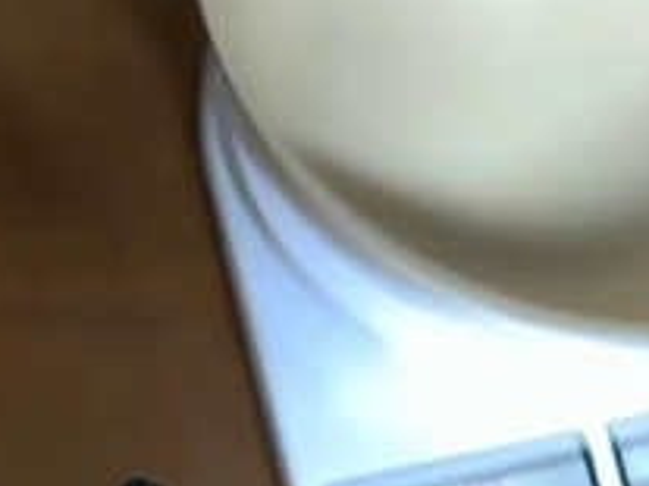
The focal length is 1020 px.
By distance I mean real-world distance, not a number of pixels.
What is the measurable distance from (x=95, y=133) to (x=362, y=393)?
0.105 m

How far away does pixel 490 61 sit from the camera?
274 millimetres

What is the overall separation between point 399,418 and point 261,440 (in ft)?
0.127

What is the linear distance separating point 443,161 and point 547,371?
2.28 inches

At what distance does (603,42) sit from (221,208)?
0.106 meters

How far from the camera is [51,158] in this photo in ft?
0.936

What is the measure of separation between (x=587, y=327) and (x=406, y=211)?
72mm

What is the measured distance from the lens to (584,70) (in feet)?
0.914

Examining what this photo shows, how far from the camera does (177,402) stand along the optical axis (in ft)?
0.899

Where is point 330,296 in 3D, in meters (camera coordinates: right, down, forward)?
(0.000, 0.013, 0.260)

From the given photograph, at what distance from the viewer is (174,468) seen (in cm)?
26.9

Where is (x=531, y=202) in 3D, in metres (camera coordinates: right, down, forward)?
(0.048, -0.010, 0.266)

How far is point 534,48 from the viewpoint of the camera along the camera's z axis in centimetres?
27.8

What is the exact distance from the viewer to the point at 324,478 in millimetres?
254

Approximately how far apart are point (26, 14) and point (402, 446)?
0.538ft

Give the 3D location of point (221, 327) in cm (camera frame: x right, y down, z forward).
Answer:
(-2.9, 2.3, 28.2)

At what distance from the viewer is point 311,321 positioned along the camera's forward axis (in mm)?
261

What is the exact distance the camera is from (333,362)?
0.260m
